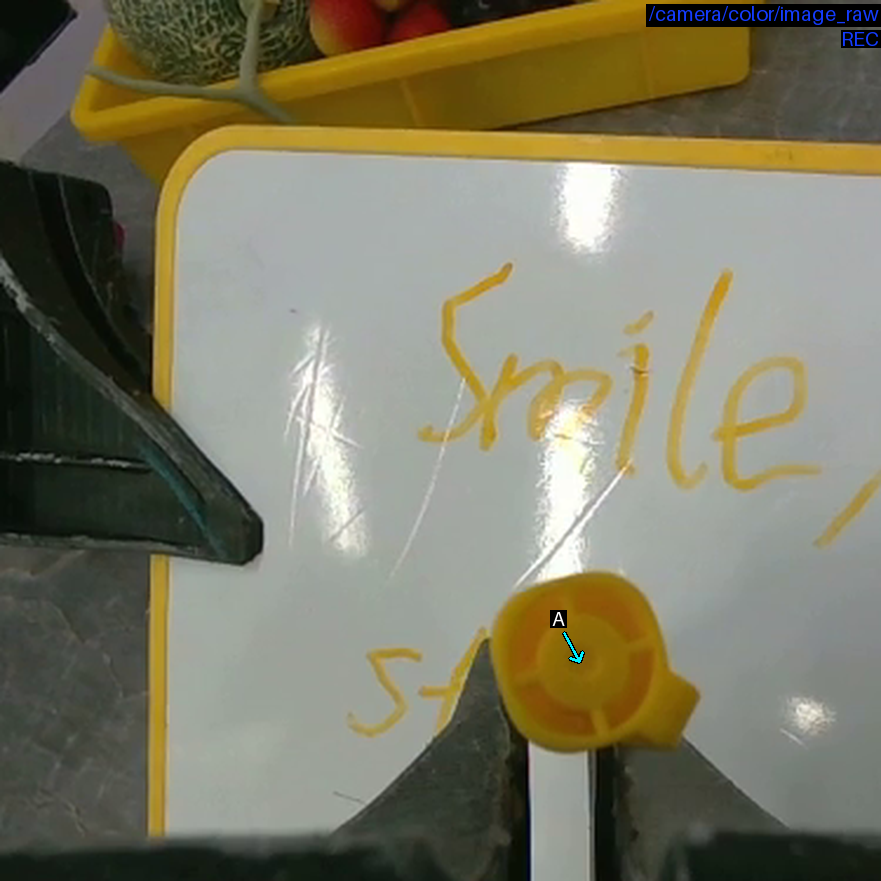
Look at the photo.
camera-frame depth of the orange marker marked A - 9.2 cm
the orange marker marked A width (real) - 1.7 cm
